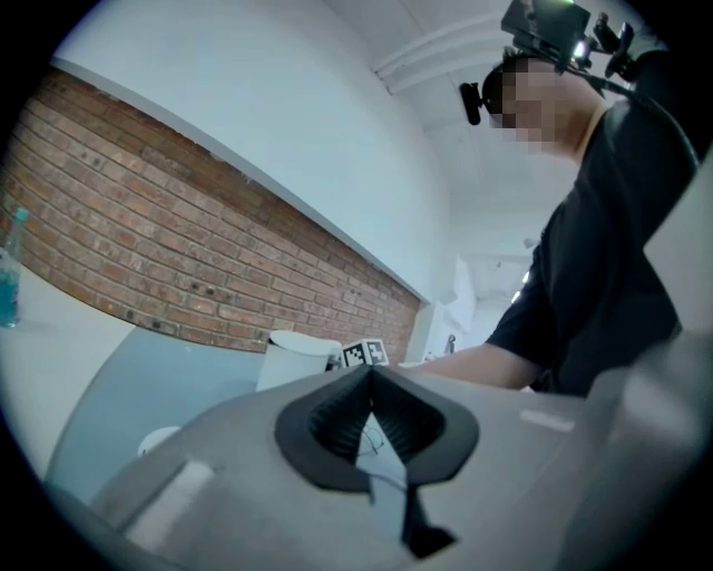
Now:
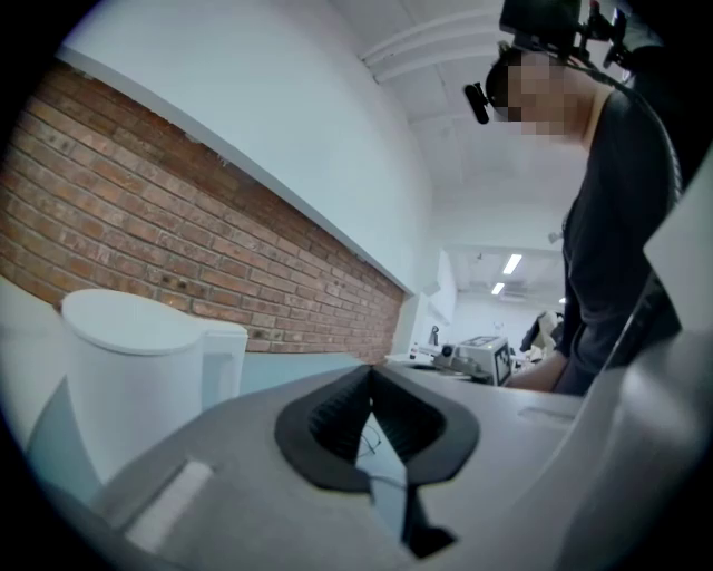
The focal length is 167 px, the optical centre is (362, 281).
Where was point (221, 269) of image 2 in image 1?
[246, 278]
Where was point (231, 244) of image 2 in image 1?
[255, 256]
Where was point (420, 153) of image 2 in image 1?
[436, 161]
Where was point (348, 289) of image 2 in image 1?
[364, 297]
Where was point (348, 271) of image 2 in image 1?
[364, 280]
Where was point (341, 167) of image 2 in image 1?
[357, 182]
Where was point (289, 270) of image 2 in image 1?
[308, 279]
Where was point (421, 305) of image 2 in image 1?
[437, 313]
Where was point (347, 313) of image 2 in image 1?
[362, 321]
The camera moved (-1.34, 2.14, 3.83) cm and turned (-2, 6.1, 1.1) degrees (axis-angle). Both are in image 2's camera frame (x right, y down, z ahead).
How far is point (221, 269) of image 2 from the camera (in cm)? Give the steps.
Same point in image 1: (246, 278)
Lens distortion: too large to triangulate
Depth by eye ~ 50.7 cm
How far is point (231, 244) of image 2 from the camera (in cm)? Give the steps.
Same point in image 1: (255, 256)
Lens distortion: too large to triangulate
Depth by eye ~ 52.8 cm
